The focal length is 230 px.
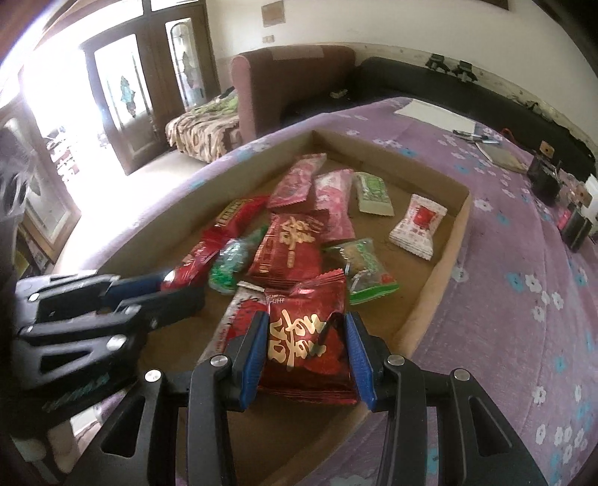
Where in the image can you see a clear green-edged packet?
(364, 271)

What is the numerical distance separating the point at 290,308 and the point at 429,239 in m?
0.127

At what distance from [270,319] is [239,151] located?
0.262 meters

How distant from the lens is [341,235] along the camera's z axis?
0.173 m

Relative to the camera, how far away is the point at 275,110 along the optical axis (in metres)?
1.158

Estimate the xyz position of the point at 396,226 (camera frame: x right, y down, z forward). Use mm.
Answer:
(78, -26, 183)

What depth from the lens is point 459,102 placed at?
2.943ft

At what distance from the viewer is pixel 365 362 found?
7.8 cm

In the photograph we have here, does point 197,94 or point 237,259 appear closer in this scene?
point 237,259

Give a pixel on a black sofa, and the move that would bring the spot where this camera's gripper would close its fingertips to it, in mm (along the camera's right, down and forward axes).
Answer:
(404,82), offset (630, -1142, 919)

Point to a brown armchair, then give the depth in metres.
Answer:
(284,82), 1.045 metres

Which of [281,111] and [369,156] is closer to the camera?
[369,156]

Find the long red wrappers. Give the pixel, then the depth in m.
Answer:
(221, 232), 0.179 m

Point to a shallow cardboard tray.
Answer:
(454, 239)

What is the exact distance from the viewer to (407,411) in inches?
2.04

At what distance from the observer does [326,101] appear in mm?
1212

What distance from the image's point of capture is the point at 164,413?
52mm

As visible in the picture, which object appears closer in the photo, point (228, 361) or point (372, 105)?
point (228, 361)

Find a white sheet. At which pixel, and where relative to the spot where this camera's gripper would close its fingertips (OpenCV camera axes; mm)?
(434, 112), offset (327, -402, 302)

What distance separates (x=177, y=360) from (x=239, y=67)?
1351 mm

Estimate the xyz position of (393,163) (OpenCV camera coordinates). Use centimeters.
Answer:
(9.4, -10.0, 21.8)

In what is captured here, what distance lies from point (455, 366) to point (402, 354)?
0.198 feet

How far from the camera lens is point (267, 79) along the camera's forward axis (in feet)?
3.177
